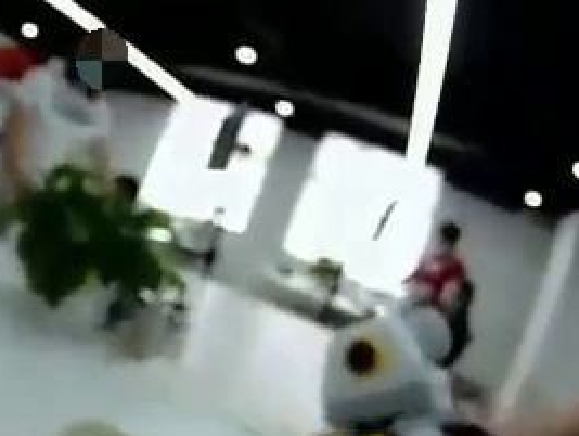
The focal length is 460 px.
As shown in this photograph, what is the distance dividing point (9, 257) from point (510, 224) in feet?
17.042

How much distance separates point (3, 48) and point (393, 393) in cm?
617.5

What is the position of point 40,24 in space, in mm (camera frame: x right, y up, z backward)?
(-3069, 2636, -4992)

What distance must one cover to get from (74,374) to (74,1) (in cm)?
421.1

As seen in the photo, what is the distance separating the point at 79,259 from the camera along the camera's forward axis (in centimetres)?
74.9

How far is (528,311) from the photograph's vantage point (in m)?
4.802

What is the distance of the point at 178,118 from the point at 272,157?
4.571 ft

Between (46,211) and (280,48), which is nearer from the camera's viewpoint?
(46,211)

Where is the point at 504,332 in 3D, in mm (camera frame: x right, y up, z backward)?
(2511, -1217, -4817)

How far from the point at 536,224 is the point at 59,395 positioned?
5.514 m

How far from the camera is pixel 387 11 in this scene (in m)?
3.173

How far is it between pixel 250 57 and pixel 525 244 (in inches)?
146.16

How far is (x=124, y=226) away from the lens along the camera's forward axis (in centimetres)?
79.4

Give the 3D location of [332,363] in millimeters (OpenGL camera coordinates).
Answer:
(30, -93, -288)

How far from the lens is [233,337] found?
4.128 feet

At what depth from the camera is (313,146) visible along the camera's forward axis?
224.25 inches

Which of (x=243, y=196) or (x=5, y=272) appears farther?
(x=243, y=196)

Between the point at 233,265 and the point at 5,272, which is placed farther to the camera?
the point at 233,265

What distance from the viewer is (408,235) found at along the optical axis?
5268 millimetres

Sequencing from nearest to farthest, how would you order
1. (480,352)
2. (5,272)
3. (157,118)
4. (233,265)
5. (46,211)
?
(46,211)
(5,272)
(480,352)
(233,265)
(157,118)

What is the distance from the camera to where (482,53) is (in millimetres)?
3151

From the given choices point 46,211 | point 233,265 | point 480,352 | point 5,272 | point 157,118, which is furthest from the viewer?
point 157,118

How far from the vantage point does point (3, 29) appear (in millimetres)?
4652
